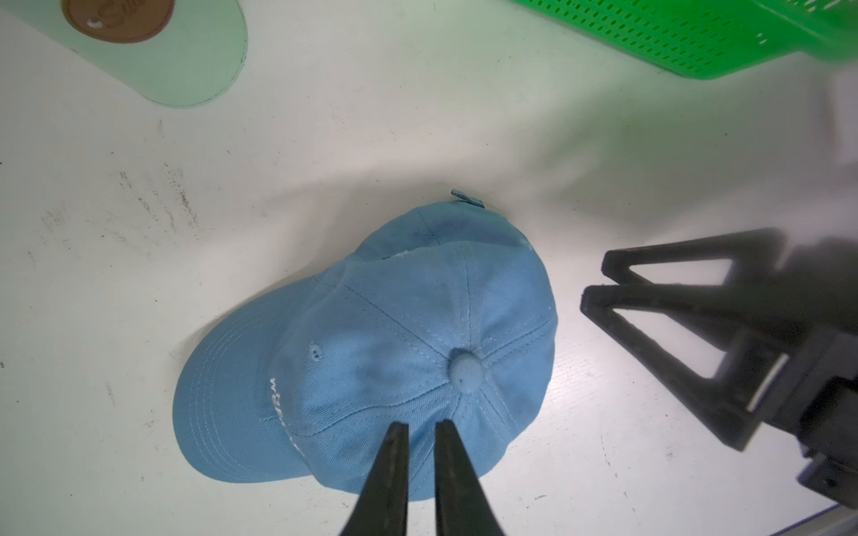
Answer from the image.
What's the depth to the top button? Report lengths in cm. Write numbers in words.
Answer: fourteen centimetres
